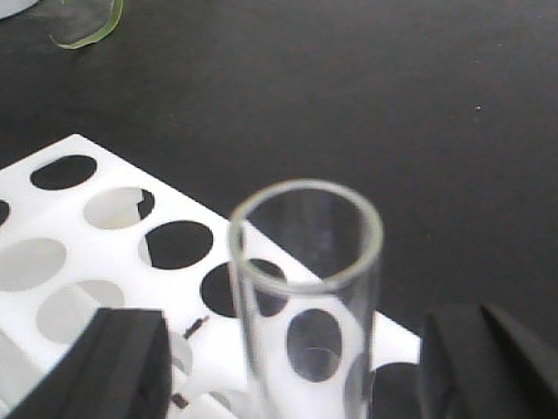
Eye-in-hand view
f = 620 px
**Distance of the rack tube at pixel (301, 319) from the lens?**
93 mm

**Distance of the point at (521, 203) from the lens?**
357 mm

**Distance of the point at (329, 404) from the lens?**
105 mm

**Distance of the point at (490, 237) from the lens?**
336 mm

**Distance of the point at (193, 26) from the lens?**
570 mm

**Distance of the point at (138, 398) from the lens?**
90 mm

